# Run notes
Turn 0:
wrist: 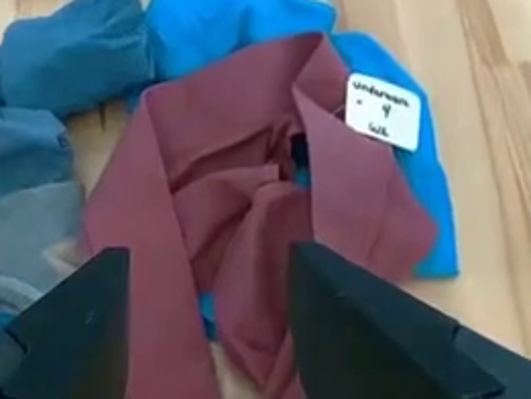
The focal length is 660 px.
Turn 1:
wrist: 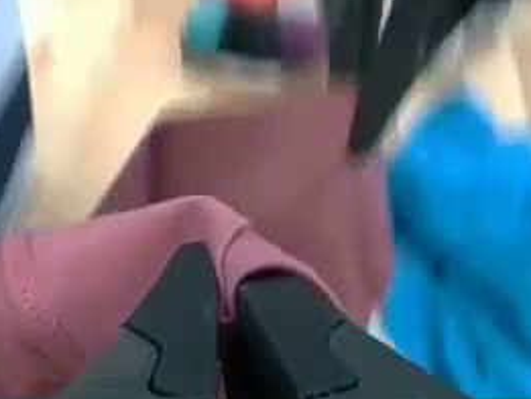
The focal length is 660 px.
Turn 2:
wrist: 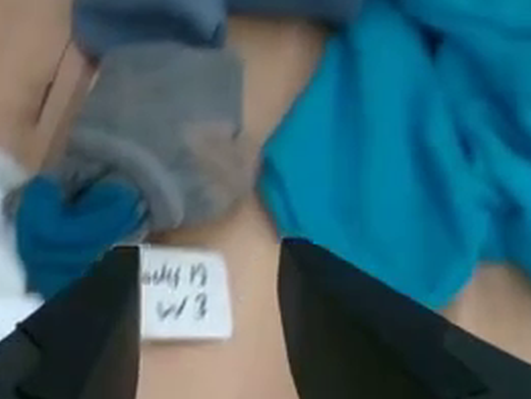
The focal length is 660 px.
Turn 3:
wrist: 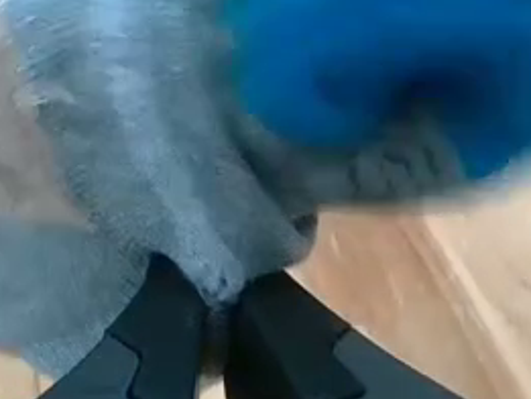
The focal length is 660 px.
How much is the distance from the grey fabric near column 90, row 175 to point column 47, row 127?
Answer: ~11 mm
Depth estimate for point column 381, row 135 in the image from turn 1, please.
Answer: ~220 mm
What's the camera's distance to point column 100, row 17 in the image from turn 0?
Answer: ~406 mm
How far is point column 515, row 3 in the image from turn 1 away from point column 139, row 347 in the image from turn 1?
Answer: ~613 mm
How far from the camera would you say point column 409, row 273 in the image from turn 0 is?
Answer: ~364 mm
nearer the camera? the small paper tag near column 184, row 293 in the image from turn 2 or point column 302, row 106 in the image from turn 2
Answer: the small paper tag near column 184, row 293 in the image from turn 2
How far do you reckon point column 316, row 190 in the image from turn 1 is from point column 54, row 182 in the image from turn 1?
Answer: ~278 mm
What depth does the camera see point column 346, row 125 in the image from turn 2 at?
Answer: ~313 mm
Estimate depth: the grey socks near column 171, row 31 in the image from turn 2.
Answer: ~301 mm
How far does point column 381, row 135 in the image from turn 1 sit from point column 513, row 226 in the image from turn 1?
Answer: ~185 mm
